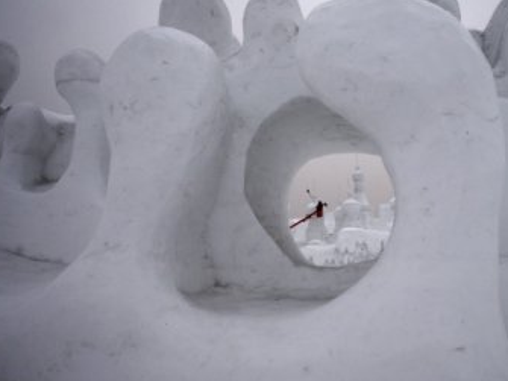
The estimated distance from the circular opening in snow seen at (288, 158) to the curved snow form seen at (199, 12) is 1.33 meters.
Judging by eye, the circular opening in snow seen at (288, 158) is 4.00 meters from the camera.
Width-wise, the circular opening in snow seen at (288, 158) comes in at 1.14 meters.
Looking through the camera, the curved snow form seen at (199, 12) is about 3.63 meters away.
